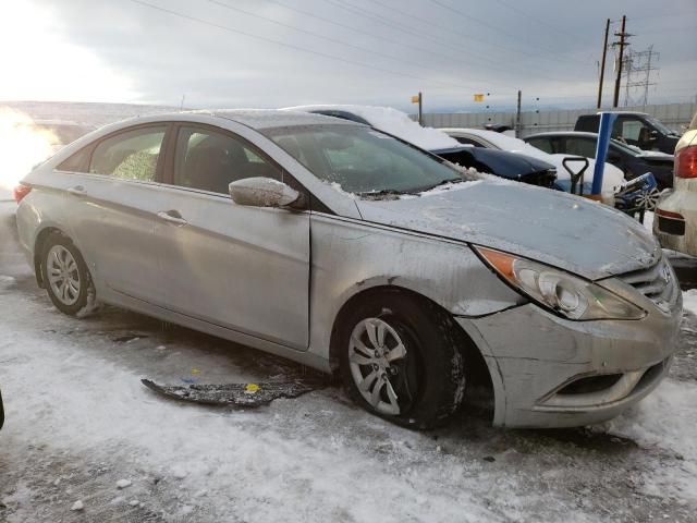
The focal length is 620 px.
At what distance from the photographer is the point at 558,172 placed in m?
8.55

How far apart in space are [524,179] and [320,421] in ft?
15.1

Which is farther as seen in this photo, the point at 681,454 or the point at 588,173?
the point at 588,173

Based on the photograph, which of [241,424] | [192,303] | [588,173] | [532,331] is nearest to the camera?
[532,331]

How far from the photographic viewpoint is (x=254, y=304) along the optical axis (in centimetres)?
334

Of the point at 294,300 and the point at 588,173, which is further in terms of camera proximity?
the point at 588,173

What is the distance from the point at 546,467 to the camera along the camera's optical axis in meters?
2.69

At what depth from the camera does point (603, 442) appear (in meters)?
2.88

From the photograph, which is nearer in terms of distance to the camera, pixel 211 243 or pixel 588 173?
pixel 211 243

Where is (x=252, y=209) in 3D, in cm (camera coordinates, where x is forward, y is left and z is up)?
(334, 52, 28)

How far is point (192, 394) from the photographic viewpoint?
3385mm

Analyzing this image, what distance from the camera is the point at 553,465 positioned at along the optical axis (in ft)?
8.87

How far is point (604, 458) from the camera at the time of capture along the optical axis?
9.04 ft

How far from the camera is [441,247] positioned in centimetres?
272

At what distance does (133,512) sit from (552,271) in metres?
1.92

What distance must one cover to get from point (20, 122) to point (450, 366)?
10268 millimetres

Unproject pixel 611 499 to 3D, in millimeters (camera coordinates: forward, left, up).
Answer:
(2457, -1037, -938)

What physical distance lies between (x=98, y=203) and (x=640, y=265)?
3.30 meters

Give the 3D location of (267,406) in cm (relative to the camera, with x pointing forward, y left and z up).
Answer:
(328, 43, -76)

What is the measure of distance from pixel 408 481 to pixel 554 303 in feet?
3.11

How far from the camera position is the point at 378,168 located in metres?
3.68

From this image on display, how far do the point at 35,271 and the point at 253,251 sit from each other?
2453 mm

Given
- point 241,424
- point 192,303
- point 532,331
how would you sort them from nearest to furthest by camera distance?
point 532,331, point 241,424, point 192,303
